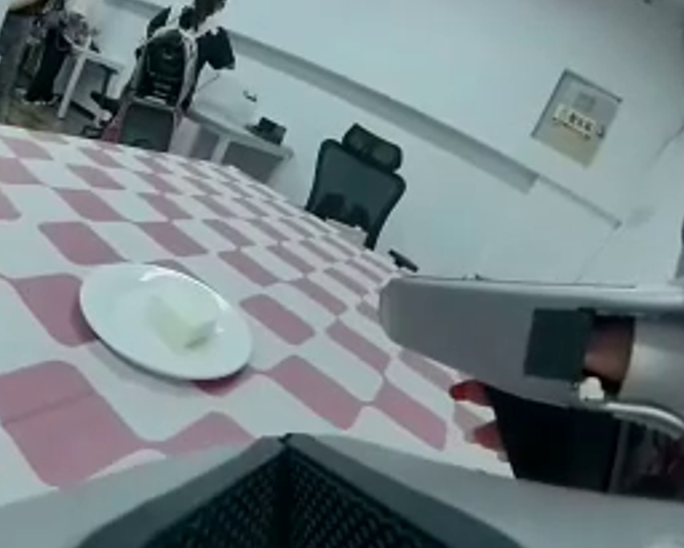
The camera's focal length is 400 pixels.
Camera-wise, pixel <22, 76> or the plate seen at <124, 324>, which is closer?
plate seen at <124, 324>
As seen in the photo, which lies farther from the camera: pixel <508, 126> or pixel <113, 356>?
pixel <508, 126>
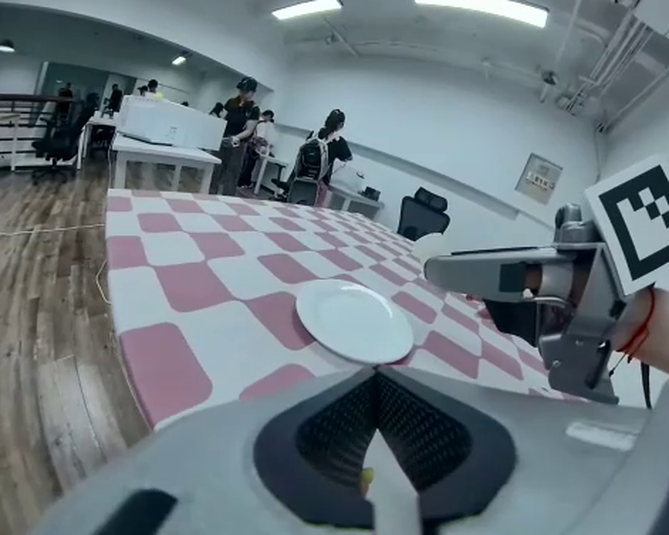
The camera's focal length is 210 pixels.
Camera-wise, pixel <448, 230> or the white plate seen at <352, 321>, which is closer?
white plate seen at <352, 321>
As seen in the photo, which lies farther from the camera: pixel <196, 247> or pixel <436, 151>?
pixel <436, 151>
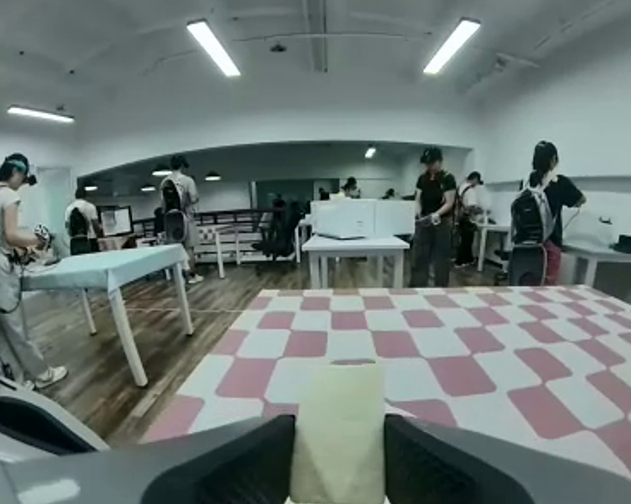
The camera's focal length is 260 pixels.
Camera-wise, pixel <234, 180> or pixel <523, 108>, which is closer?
pixel <523, 108>
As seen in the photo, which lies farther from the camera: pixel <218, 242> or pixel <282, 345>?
pixel <218, 242>
